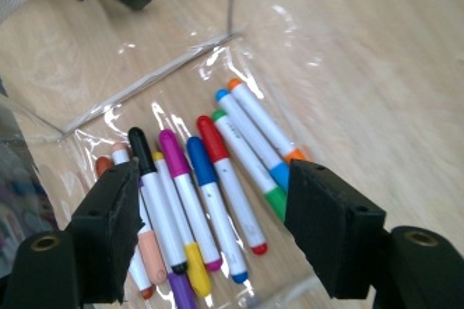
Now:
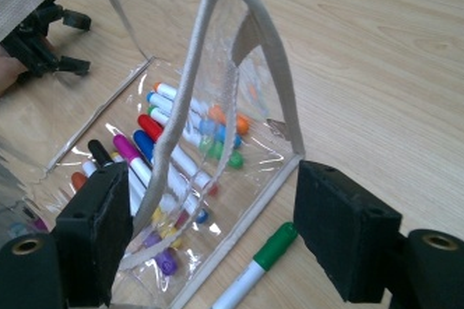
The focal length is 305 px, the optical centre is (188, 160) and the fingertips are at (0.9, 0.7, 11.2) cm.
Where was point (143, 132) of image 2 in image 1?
[200, 140]
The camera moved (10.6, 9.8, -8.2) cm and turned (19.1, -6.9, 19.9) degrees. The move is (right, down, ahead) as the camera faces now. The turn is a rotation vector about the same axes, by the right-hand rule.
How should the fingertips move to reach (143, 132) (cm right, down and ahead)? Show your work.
Match in image 1: (200, 140)
Lens distortion: small
Corrected for the turn = (200, 140) rotated by (-19.1, 6.9, -19.9) degrees = (248, 232)
Shift in x = 248 - 143 = 105 px
Pixels from centre = 248 - 188 = 60 px
Depth = (focal length * move right - pixels from centre * move ahead) / shift = (305 * 10.6 - 60 * (-8.2)) / 105 = (3233 - (-492)) / 105 = 3725 / 105 = 35.5 cm
Right of the camera = (x - centre x) * depth / focal length = (143 - 188) * 35.5 / 305 = -5.2 cm
Down from the camera = (y - centre y) * depth / focal length = (132 - 160) * 35.5 / 305 = -3.3 cm
From the fingertips = (right, down, depth) - fingertips = (-5.2, -3.3, 35.5) - (0.9, 0.7, 11.2) = (-6.1, -4.0, 24.3) cm
Would the fingertips close on that exact spot? no
